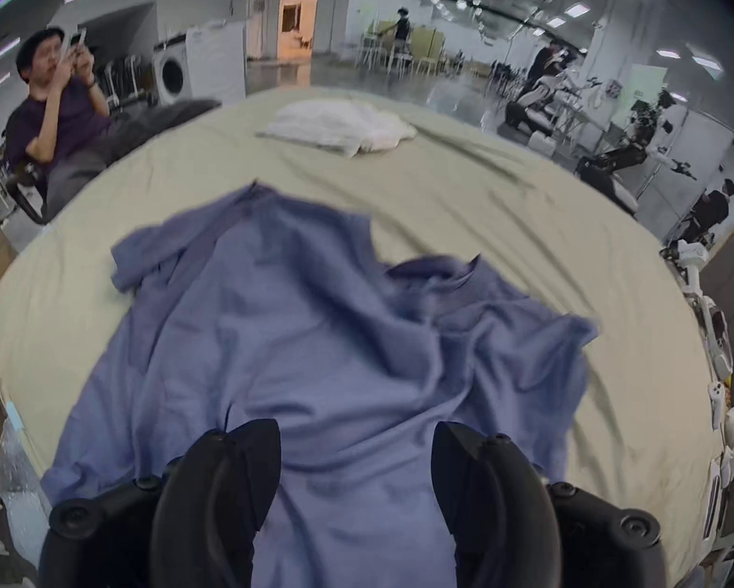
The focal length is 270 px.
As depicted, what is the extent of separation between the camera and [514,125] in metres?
2.738

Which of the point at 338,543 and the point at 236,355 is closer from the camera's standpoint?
the point at 338,543

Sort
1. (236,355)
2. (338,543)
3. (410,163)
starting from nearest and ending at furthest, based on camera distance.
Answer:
1. (338,543)
2. (236,355)
3. (410,163)

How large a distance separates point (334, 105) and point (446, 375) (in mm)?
559

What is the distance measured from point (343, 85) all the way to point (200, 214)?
365.8 centimetres

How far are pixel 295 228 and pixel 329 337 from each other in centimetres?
11.2

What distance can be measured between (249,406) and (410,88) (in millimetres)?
4227

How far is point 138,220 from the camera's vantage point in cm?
25.9

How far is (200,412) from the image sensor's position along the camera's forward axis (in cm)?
14.8

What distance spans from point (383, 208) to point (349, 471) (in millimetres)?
282

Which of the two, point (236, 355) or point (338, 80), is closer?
point (236, 355)

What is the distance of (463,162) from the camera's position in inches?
18.18

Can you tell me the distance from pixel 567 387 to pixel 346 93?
955 mm

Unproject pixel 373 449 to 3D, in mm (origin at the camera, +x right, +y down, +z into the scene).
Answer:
(5, 105, 159)

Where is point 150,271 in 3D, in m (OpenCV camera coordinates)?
(-0.192, -0.024, 0.186)

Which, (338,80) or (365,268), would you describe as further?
(338,80)

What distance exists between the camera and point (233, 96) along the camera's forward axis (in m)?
1.663

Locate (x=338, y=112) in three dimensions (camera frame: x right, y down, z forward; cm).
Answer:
(-5.3, -36.0, 44.9)

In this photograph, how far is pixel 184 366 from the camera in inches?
6.38

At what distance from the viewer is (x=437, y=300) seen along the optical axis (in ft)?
0.737

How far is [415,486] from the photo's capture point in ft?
0.488

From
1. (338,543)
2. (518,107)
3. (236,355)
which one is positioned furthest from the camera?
(518,107)

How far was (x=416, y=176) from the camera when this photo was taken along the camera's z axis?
38.7 centimetres
